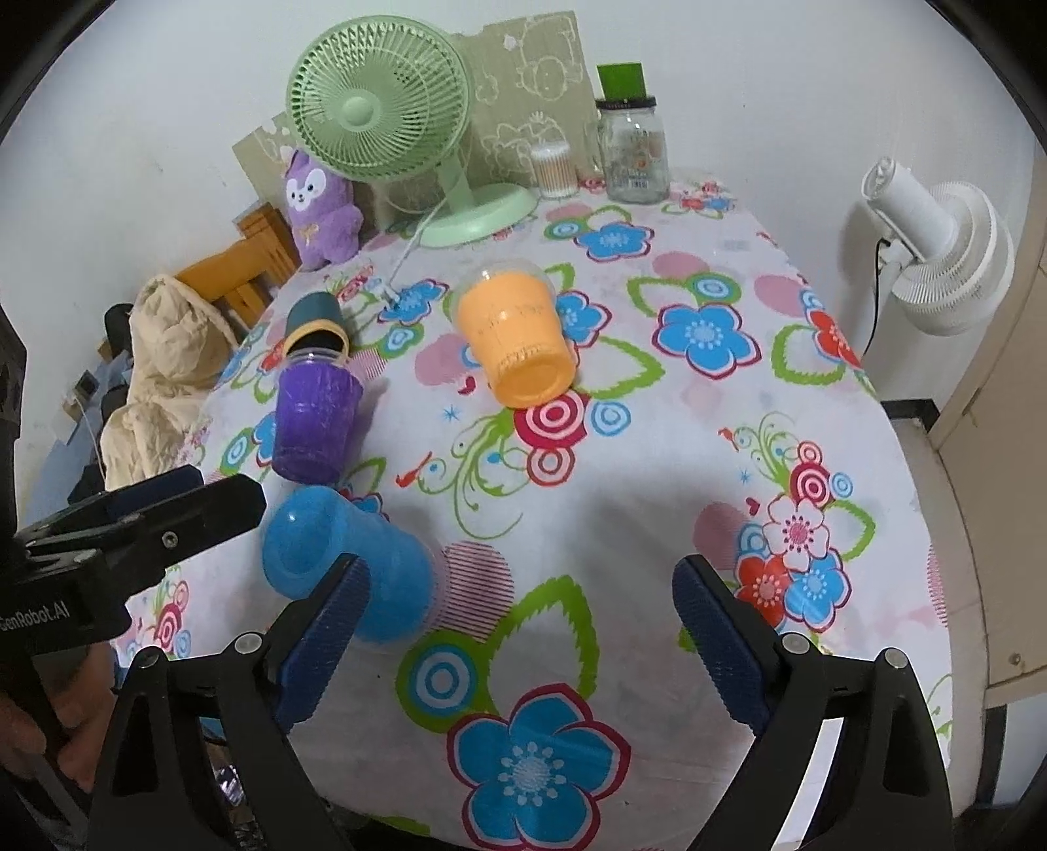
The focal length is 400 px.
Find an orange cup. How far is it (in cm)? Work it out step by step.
Location: (507, 317)
Edge pixels: (475, 357), (556, 313)
Span in the image = √((556 − 475)² + (357 − 313)²) = 92 px
Actual span ≈ 5.9 cm
Depth = focal length × actual span ÷ span in the image = 400 × 5.9 ÷ 92 = 25.7 cm
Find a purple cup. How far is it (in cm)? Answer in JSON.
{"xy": [318, 397], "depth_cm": 25.0}
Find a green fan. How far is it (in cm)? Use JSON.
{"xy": [368, 116], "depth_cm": 28.0}
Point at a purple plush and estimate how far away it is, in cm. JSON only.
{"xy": [325, 217], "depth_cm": 48.4}
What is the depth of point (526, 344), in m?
0.227
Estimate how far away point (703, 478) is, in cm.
20.7
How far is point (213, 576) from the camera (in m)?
0.253
